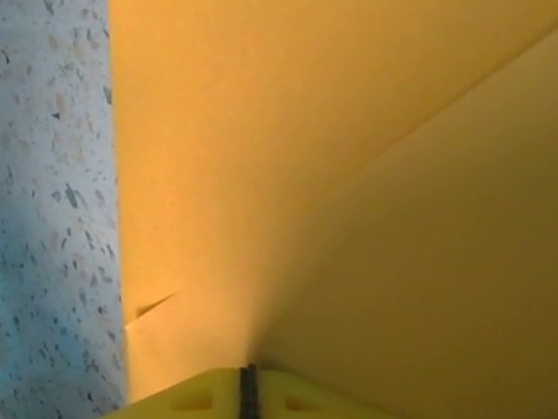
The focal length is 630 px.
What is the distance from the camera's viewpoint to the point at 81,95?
112 millimetres

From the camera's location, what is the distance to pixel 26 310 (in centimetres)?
15.0

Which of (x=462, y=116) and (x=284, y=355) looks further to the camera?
(x=284, y=355)

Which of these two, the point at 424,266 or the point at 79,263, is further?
the point at 79,263

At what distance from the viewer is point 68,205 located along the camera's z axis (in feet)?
0.408

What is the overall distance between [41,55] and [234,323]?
0.066 meters

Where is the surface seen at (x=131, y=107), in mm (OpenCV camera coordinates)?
(-23, -16, 94)

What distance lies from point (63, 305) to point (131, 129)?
0.186ft

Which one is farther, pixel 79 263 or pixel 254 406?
pixel 79 263

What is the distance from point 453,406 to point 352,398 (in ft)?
0.046

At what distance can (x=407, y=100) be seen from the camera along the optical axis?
0.211 feet

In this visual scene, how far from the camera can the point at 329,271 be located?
7.7 centimetres

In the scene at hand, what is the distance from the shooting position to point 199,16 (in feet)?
0.259

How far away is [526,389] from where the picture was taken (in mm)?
65

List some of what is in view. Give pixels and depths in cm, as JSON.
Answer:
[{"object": "paper", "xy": [255, 145], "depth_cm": 7.9}]

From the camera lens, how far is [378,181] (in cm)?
6.9

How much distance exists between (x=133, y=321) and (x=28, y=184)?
0.044m

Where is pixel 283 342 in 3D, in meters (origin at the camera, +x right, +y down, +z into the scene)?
(0.000, 0.018, 0.086)
